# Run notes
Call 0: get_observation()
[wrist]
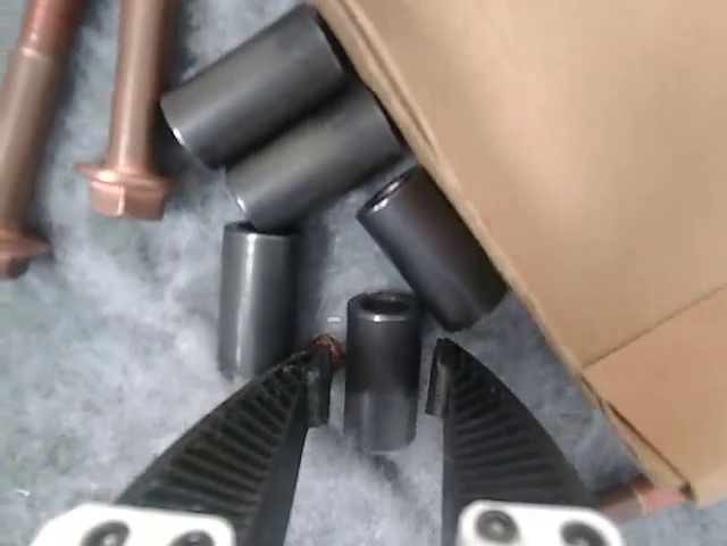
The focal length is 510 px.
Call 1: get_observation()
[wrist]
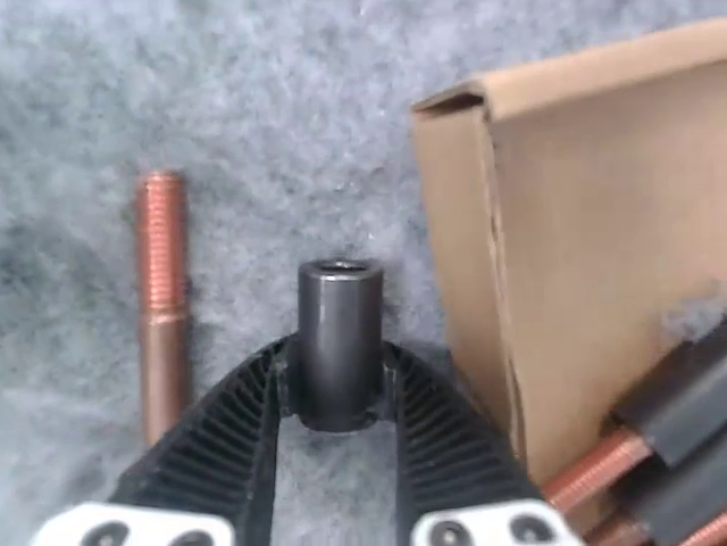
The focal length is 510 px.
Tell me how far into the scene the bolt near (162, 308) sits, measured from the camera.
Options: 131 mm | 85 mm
131 mm
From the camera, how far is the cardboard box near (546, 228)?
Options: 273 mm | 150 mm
150 mm
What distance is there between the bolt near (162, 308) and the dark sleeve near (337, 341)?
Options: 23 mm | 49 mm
49 mm
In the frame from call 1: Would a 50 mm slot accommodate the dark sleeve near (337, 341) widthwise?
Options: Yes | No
Yes
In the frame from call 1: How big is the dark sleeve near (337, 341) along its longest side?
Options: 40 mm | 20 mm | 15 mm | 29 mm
40 mm
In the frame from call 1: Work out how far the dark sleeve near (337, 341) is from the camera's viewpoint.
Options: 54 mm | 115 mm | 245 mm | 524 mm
115 mm
